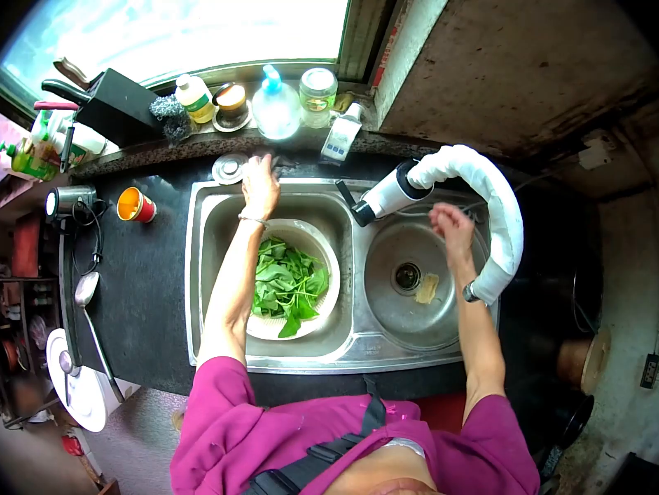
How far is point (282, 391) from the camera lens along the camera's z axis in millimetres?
475

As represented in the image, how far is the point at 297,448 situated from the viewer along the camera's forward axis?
0.628ft

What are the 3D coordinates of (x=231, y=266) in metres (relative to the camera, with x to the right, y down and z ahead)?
(-0.152, 0.029, 0.369)

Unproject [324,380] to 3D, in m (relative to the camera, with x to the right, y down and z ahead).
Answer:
(-0.011, 0.281, 0.481)

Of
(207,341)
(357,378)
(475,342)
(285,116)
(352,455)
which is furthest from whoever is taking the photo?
(357,378)

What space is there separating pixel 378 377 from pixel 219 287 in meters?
0.368

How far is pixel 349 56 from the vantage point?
36.0 centimetres

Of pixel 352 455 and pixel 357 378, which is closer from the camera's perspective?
pixel 352 455

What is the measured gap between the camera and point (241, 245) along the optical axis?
38.7cm

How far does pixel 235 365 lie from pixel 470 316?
1.225ft

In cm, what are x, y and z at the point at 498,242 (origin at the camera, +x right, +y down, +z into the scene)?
(15.5, -0.7, 19.4)

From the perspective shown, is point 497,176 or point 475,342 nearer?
point 497,176

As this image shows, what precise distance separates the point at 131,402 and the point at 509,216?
2157mm

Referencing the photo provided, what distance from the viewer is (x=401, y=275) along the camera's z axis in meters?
0.749

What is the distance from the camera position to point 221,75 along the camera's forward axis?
0.392m

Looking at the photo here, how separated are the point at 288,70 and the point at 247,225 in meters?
0.345

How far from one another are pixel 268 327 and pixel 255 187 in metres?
0.347

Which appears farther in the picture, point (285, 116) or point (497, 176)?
point (285, 116)

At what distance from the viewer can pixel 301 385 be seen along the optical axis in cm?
47.8

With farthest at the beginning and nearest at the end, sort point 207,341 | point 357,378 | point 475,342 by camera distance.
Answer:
point 357,378 → point 475,342 → point 207,341

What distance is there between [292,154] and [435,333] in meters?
0.563

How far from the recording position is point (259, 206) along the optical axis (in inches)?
16.39

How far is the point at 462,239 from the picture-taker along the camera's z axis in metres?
0.395
